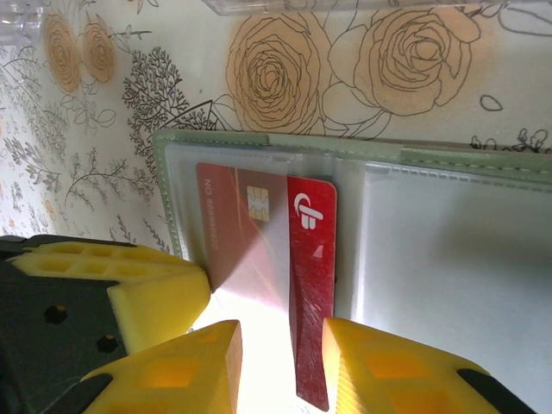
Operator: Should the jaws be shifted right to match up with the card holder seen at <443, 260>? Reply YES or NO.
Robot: YES
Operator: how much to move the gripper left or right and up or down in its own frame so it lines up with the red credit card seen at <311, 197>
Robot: right: 0.8 centimeters, up: 3.3 centimeters
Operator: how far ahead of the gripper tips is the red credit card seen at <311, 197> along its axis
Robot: 1.8 centimeters
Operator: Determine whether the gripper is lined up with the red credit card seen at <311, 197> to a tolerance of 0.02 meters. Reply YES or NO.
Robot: NO
